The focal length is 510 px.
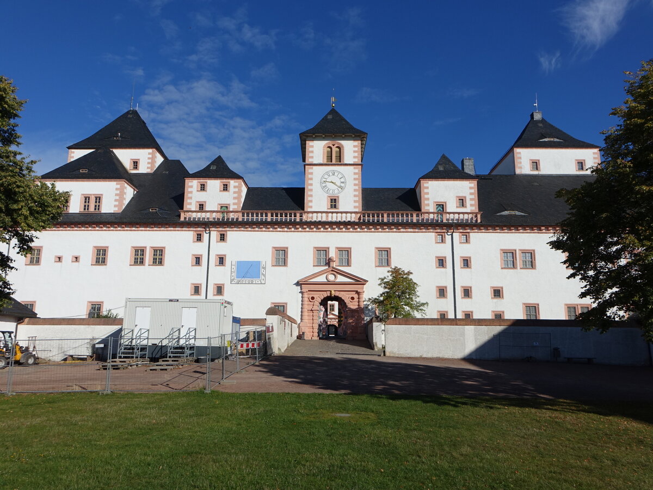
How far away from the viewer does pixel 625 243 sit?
12305 millimetres

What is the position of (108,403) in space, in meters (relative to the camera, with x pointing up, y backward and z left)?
(-3.71, -11.89, 5.10)

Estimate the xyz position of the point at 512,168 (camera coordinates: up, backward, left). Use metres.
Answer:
(7.15, -47.50, -17.38)

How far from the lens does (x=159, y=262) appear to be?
3709 centimetres

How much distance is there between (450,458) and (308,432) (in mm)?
2622

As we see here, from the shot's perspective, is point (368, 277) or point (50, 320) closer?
point (50, 320)

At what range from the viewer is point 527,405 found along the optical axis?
1230cm

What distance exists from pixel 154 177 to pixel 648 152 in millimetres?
39556

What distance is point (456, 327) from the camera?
2548 cm

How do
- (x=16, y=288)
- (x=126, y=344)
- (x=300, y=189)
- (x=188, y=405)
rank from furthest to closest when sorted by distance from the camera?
(x=300, y=189) → (x=16, y=288) → (x=126, y=344) → (x=188, y=405)

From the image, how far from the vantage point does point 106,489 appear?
6.02 metres

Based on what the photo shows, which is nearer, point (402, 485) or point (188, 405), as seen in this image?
point (402, 485)

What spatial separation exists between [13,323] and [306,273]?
59.9 ft

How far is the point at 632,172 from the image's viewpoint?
12242 mm

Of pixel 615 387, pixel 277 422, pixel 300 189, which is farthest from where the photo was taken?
pixel 300 189

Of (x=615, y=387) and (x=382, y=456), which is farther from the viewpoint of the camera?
(x=615, y=387)

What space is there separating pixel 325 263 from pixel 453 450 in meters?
29.5

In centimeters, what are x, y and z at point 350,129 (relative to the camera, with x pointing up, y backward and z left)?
(931, -4088, -195)

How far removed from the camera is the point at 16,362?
2339cm

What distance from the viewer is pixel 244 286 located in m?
36.5

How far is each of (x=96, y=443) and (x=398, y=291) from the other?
27.3 meters

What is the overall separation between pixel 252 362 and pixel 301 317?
598 inches

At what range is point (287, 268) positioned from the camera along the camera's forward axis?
121 ft
